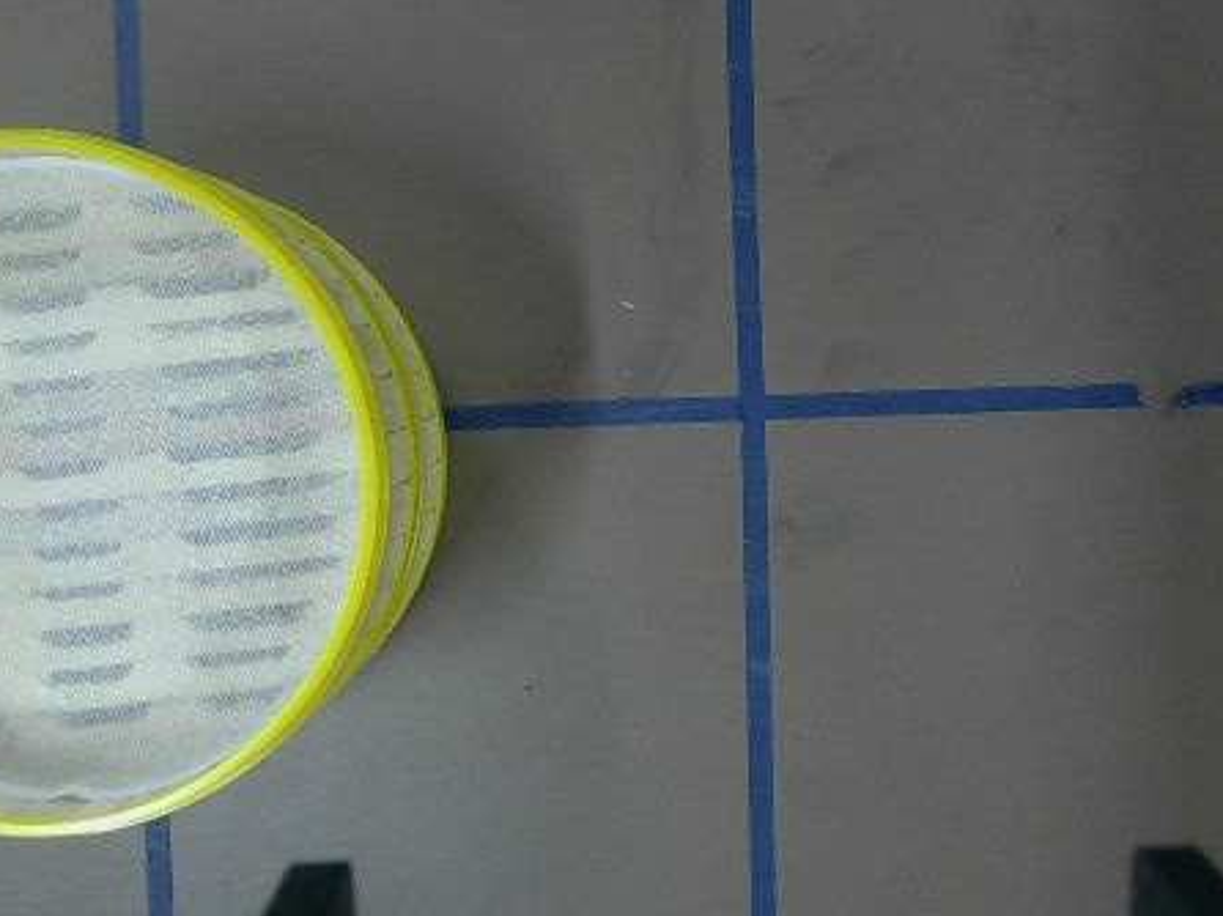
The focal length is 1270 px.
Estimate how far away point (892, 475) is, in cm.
50.3
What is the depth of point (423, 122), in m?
0.498
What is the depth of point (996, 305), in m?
0.499
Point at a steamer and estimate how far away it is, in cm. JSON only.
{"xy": [72, 470], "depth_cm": 41.9}
